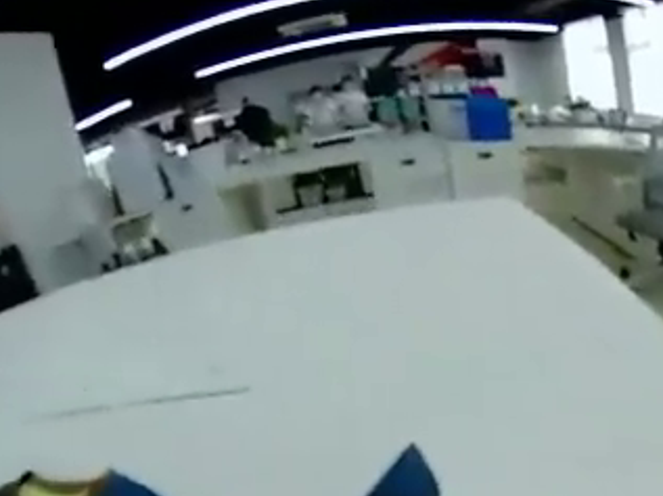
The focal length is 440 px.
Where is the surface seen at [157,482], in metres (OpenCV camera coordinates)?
(-0.141, 0.181, 0.296)

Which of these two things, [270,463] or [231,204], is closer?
[270,463]

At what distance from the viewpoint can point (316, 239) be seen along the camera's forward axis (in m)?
0.83

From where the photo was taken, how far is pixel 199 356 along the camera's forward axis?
48.6cm

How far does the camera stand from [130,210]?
91.43 inches

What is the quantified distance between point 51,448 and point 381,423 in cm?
35.4

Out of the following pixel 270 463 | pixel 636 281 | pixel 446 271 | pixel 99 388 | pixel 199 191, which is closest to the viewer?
pixel 270 463

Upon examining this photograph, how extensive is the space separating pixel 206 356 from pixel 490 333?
1.023 ft

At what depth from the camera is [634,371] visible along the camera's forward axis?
0.954ft

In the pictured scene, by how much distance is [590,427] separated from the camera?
0.24 metres

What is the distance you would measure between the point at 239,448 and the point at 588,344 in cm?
31.8

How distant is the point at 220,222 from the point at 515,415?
7.519ft

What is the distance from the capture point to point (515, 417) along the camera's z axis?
0.901 ft

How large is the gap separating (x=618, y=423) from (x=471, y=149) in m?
2.11

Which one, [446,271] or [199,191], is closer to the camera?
[446,271]

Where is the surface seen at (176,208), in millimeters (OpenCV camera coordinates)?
(-845, -255, 2367)

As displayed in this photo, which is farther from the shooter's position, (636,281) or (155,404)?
(636,281)

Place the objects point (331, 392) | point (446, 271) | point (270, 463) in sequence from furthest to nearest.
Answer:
point (446, 271) > point (331, 392) > point (270, 463)

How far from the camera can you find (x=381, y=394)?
0.35 meters

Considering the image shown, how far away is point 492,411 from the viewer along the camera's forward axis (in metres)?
0.29

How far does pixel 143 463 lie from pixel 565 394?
0.35 m

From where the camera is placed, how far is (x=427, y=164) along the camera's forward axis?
2240 millimetres

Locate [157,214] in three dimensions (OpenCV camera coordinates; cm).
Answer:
(-95.2, -22.8, 234.8)
